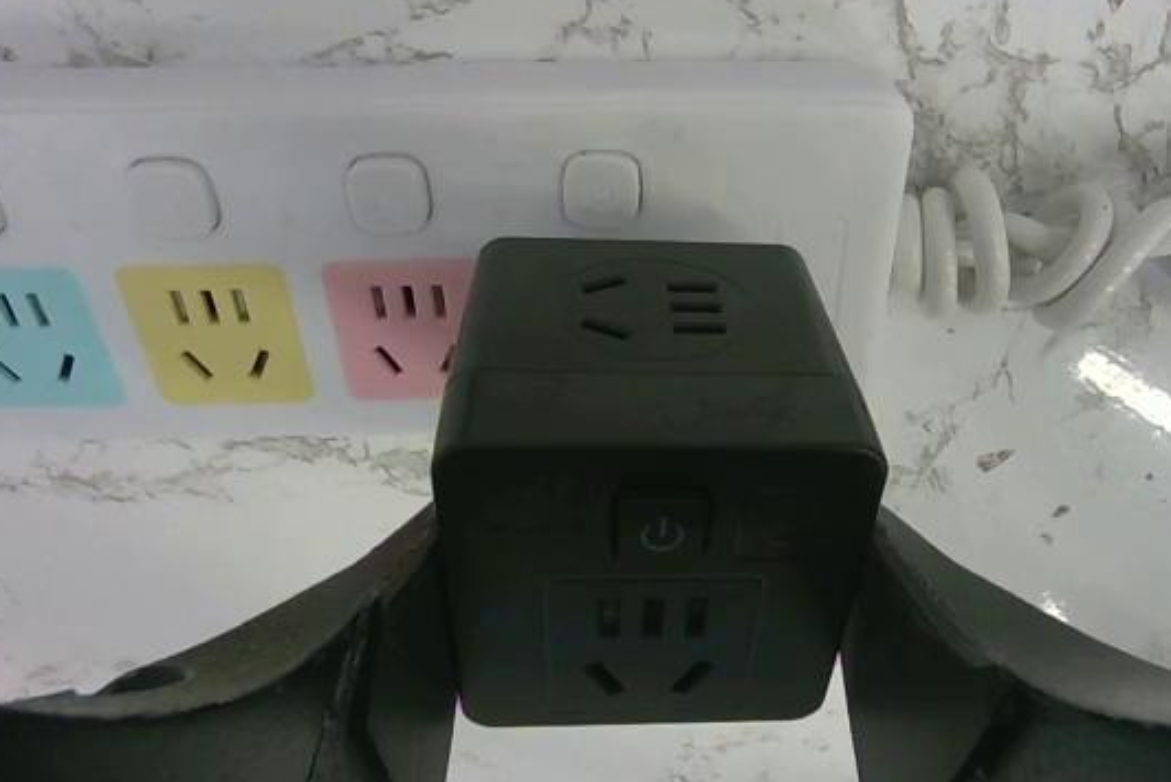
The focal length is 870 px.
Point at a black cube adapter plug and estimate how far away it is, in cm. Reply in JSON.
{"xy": [659, 472], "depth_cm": 10.8}
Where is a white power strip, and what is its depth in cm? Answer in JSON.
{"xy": [155, 221], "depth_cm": 16.8}
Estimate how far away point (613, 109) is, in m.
0.16
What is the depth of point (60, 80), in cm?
16.5
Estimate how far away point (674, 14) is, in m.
0.18
